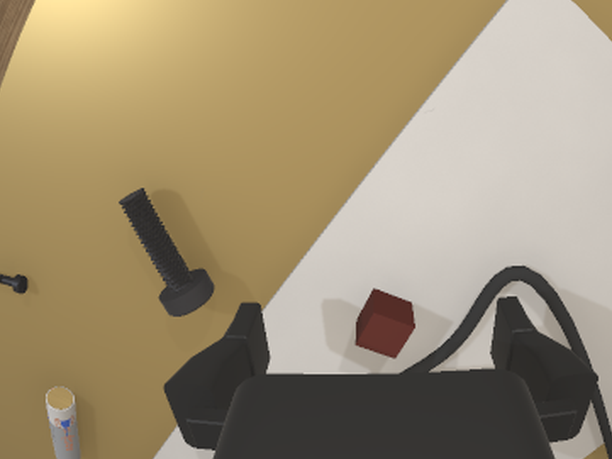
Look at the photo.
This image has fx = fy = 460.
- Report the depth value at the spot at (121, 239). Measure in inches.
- ~7.5 inches
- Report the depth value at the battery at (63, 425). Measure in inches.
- ~9.2 inches
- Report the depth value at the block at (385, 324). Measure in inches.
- ~6.5 inches
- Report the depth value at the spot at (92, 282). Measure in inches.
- ~8.0 inches
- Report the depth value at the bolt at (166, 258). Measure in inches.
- ~6.8 inches
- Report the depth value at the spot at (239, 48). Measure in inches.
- ~5.9 inches
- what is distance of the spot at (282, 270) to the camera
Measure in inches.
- ~7.3 inches
